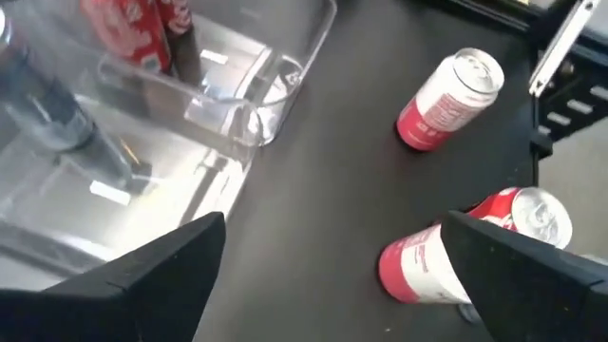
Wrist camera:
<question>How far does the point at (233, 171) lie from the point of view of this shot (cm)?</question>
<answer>34.0 cm.</answer>
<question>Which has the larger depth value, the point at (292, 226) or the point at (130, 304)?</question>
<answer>The point at (292, 226).</answer>
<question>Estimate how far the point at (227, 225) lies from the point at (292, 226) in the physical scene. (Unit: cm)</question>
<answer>6.8 cm.</answer>
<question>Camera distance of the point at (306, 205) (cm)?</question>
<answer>34.2 cm.</answer>
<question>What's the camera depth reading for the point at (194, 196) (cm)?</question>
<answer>32.3 cm.</answer>
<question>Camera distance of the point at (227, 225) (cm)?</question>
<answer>31.8 cm.</answer>
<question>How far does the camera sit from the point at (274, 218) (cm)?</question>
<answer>33.0 cm.</answer>
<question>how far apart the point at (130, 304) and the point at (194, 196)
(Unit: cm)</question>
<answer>27.6 cm.</answer>
